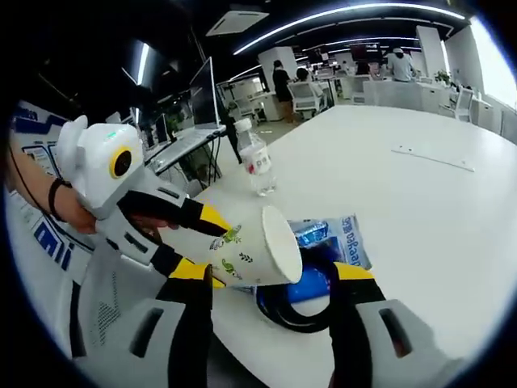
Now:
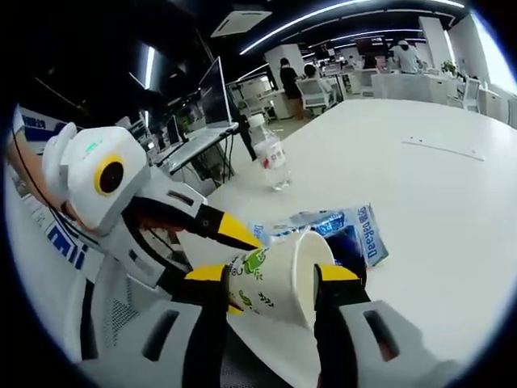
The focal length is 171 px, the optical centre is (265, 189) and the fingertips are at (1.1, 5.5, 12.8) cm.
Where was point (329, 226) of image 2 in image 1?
[313, 236]
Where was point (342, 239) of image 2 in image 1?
[324, 250]
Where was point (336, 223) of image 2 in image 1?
[319, 233]
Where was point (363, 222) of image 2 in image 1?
[347, 233]
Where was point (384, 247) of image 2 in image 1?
[368, 259]
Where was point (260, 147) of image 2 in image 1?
[246, 152]
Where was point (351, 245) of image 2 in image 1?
[334, 256]
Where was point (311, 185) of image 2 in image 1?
[296, 192]
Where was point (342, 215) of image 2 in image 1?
[325, 225]
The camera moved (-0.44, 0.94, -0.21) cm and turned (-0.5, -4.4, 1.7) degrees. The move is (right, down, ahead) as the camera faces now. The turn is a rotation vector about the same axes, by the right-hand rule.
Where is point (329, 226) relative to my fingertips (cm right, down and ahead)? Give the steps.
Match in image 1: (313, 236)
Lens distortion: small
Corrected for the turn = (313, 236) rotated by (0.5, 4.4, -1.7) degrees = (329, 234)
Shift in y = 234 - 226 = 8 px, too small to triangulate
Estimated depth ~ 23.1 cm
Right of the camera ~ 9.3 cm
Down from the camera ~ 5.4 cm
Offset = (right, down, depth) - fingertips = (9.3, 5.4, 23.1) - (1.1, 5.5, 12.8) = (8.2, -0.1, 10.3) cm
Between the fingers? no
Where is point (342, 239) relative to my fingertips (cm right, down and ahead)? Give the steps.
Match in image 1: (324, 250)
Lens distortion: small
Corrected for the turn = (324, 250) rotated by (0.5, 4.4, -1.7) degrees = (341, 248)
Shift in y = 248 - 239 = 9 px, too small to triangulate
Estimated depth ~ 19.5 cm
Right of the camera ~ 9.7 cm
Down from the camera ~ 6.4 cm
Offset = (right, down, depth) - fingertips = (9.7, 6.4, 19.5) - (1.1, 5.5, 12.8) = (8.6, 0.9, 6.7) cm
Between the fingers? no
